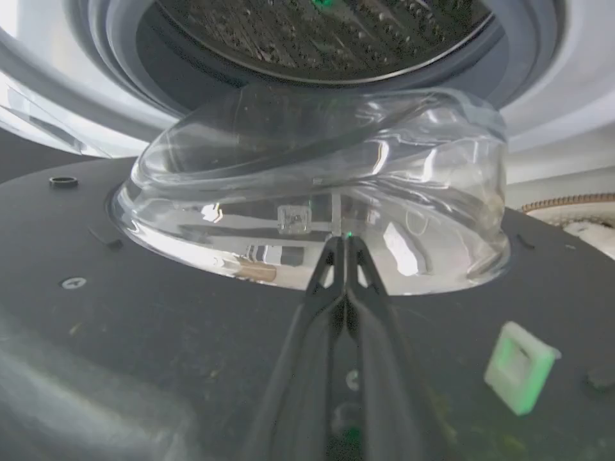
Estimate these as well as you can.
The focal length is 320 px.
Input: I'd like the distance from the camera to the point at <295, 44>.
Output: Depth: 40.1 centimeters.
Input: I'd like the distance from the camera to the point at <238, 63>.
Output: Depth: 36.2 centimeters.
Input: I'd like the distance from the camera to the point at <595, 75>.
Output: Depth: 20.7 centimeters.
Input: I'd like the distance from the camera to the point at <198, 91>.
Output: Depth: 32.0 centimeters.
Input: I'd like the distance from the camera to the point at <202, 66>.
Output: Depth: 32.3 centimeters.
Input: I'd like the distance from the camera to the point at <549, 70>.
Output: Depth: 21.3 centimeters.
